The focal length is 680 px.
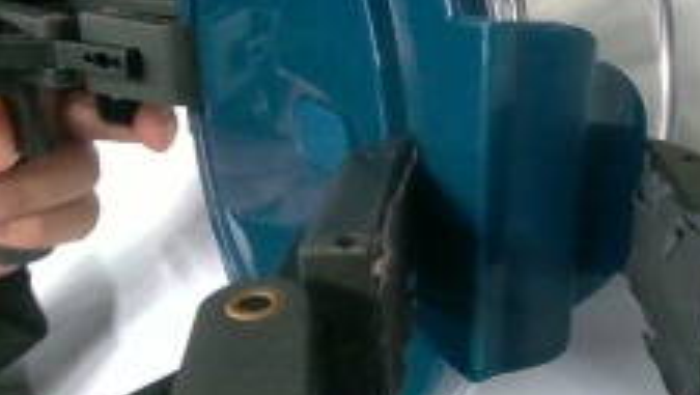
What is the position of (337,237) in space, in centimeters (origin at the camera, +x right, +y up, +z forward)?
(-0.1, -0.4, 7.1)

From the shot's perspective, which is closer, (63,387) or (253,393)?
(253,393)

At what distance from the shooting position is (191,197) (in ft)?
1.225

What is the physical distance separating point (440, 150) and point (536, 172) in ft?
0.043

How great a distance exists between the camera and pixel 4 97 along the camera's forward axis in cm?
23.2

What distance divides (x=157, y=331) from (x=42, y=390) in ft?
0.283

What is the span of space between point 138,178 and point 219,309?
0.382 metres

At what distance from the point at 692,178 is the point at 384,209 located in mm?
40

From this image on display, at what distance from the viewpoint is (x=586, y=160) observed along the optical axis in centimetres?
9.4

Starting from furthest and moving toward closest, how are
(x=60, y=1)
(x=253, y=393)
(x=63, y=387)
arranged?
(x=63, y=387) → (x=60, y=1) → (x=253, y=393)

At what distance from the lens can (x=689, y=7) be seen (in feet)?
0.625

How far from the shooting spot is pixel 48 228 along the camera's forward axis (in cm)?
28.1

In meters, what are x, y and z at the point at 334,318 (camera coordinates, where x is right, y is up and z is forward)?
(-0.001, -0.012, 0.072)

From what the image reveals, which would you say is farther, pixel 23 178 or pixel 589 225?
pixel 23 178

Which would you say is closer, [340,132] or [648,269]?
[648,269]

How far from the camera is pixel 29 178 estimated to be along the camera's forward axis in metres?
0.266

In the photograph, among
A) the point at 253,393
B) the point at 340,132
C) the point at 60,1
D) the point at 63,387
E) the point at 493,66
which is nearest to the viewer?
the point at 253,393

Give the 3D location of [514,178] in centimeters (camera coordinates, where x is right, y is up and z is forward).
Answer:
(2.1, 0.2, 8.3)

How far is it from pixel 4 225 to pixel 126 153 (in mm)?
197

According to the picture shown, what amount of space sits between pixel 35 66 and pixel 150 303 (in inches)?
6.32

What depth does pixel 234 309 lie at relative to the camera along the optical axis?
68 millimetres

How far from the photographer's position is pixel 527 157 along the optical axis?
0.273 feet

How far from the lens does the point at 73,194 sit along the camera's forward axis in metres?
0.277
